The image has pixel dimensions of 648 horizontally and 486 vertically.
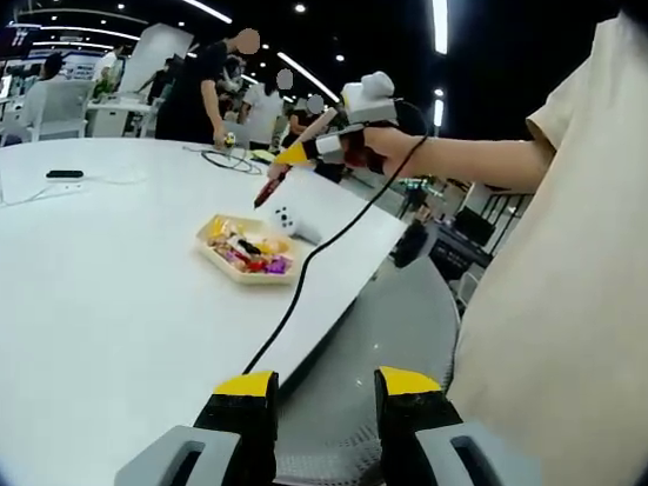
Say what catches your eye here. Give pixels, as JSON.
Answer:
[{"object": "white table", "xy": [82, 283]}]

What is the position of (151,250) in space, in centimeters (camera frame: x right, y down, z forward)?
(-27.9, 0.8, 33.3)

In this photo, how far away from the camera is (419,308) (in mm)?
352

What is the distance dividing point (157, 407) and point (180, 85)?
62.78 inches

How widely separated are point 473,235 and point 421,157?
11.086 feet

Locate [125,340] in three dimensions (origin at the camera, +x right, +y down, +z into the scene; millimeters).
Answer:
(-212, 101, 187)

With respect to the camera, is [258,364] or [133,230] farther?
[133,230]

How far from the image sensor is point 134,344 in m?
0.192

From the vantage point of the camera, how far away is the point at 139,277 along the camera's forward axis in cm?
27.4

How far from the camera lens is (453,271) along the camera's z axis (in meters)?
2.648

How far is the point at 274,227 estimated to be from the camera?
1.964 feet

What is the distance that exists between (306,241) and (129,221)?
42.2cm

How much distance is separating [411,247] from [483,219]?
1168 mm

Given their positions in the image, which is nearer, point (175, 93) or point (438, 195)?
point (175, 93)

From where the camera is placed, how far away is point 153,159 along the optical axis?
2.301ft

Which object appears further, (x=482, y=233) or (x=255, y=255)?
(x=482, y=233)

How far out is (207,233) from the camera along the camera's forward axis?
16.72 inches

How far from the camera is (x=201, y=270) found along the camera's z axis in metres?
0.357
